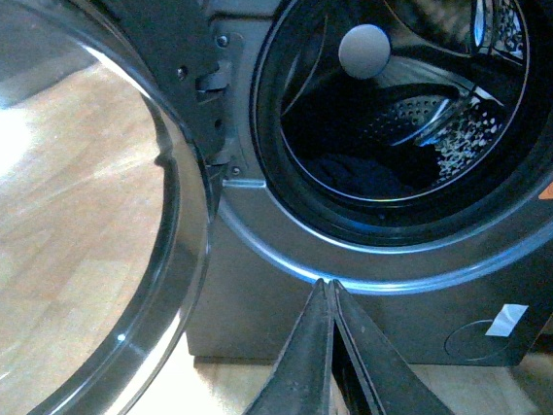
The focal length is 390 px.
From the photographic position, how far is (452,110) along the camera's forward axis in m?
0.850

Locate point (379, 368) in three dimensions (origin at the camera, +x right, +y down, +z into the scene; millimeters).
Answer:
(18, 29, 67)

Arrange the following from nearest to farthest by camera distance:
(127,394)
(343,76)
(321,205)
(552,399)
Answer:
1. (127,394)
2. (321,205)
3. (552,399)
4. (343,76)

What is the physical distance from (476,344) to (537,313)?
0.108 metres

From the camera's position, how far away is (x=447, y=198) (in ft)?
1.815

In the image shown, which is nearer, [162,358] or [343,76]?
[162,358]

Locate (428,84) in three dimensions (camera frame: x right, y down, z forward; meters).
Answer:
(0.328, -0.266, 0.836)

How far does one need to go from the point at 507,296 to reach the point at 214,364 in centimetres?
49.8

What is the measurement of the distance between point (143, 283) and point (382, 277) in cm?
34.3

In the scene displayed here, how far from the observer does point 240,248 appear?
0.536 m

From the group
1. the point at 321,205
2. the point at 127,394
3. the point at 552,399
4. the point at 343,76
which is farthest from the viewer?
the point at 343,76

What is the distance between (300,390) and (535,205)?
53.5 centimetres

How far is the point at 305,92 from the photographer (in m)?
0.822

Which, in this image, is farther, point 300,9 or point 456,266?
point 456,266

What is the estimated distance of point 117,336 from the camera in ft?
1.171

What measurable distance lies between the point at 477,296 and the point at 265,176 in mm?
371

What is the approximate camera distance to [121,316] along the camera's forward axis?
0.370m

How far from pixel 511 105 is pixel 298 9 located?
306 mm

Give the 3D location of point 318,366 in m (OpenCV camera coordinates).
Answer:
(0.007, 0.028, 0.067)

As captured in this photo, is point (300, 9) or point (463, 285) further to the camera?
point (463, 285)

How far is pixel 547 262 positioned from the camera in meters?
0.530

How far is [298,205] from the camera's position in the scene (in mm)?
517

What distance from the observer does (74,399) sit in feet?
1.036
